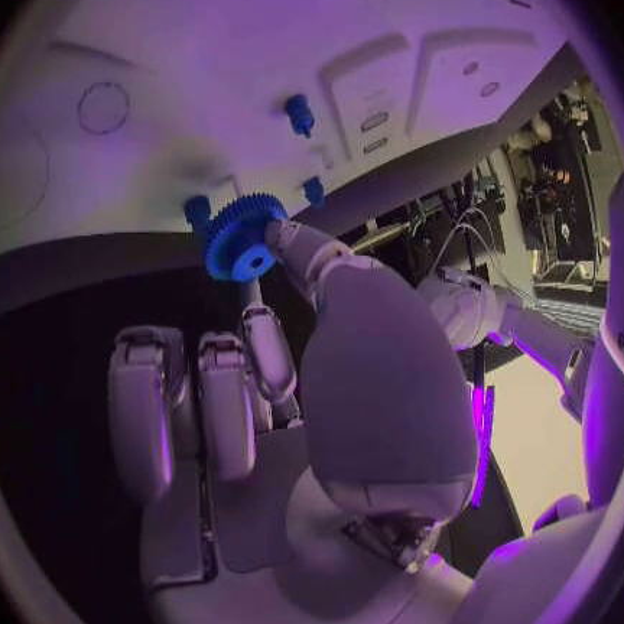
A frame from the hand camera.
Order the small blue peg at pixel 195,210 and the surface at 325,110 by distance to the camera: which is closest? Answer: Between the small blue peg at pixel 195,210 and the surface at 325,110, the one that comes first in depth is the surface at 325,110.
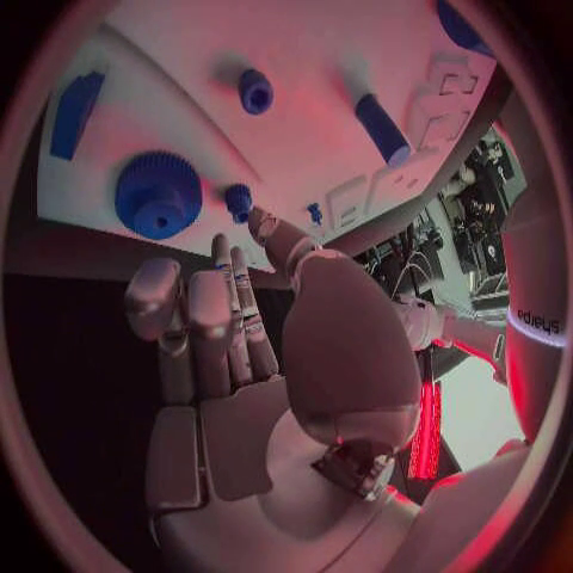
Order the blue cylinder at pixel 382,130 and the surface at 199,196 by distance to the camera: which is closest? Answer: Between the blue cylinder at pixel 382,130 and the surface at 199,196, the one that comes first in depth is the blue cylinder at pixel 382,130.
